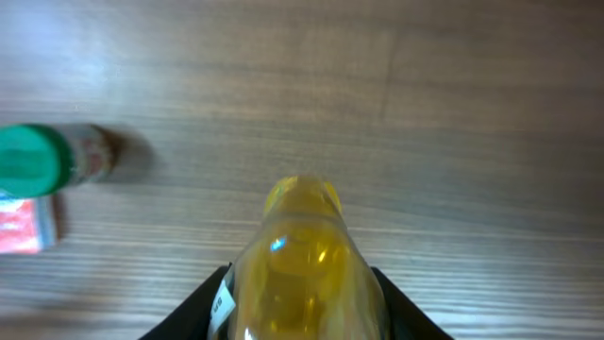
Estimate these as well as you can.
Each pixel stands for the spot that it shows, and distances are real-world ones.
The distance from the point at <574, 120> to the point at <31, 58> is 0.608 m.
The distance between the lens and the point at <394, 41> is 0.331 m.
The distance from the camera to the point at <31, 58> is 0.329 m.
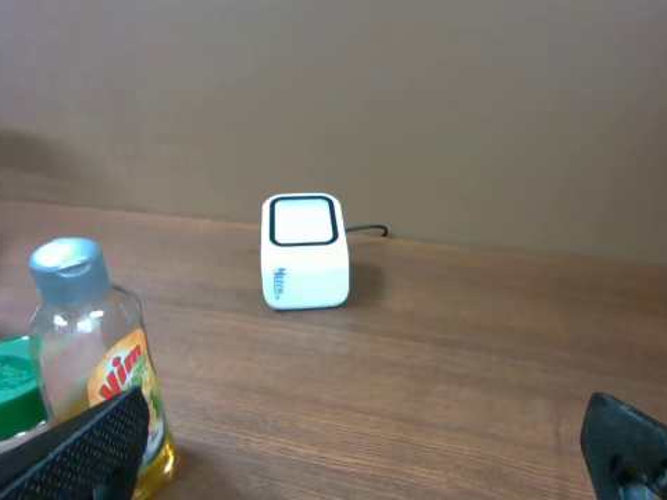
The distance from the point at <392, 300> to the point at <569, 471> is 0.242 m.
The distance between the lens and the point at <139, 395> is 0.097 m.
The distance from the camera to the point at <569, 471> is 0.294 m.
